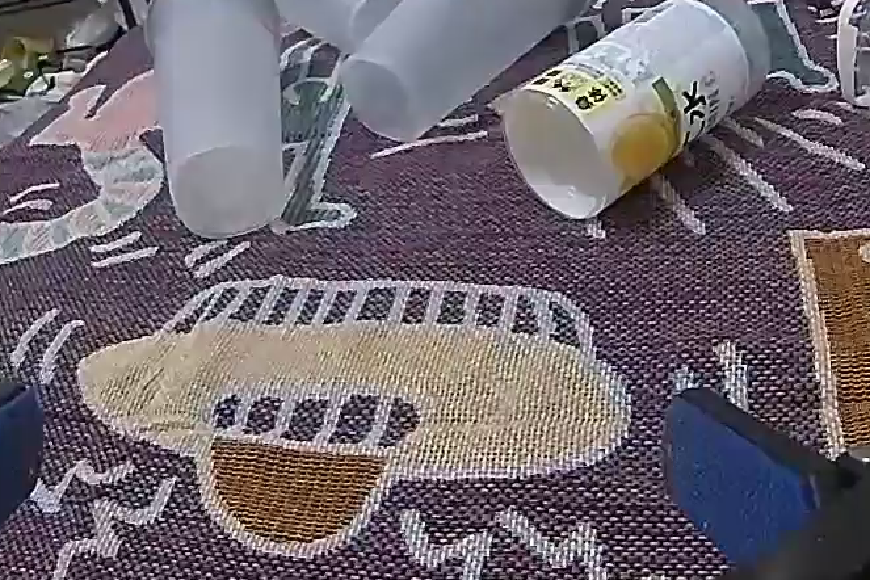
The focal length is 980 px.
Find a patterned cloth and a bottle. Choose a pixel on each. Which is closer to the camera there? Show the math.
Patterned cloth: pixel (370, 425), depth ≈ 33.3 cm
Bottle: pixel (589, 129), depth ≈ 37.3 cm
Compare the depths: 33.3 < 37.3
Closer: patterned cloth
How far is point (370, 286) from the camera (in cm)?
40.3
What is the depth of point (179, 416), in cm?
35.7
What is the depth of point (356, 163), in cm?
49.5
